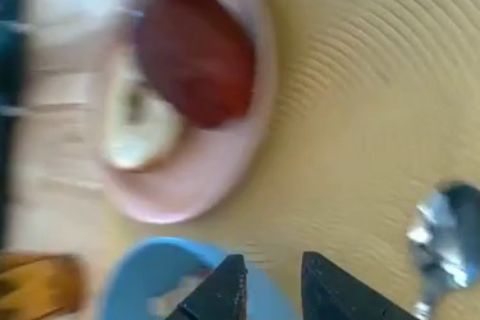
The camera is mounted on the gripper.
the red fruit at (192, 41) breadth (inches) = 3.2
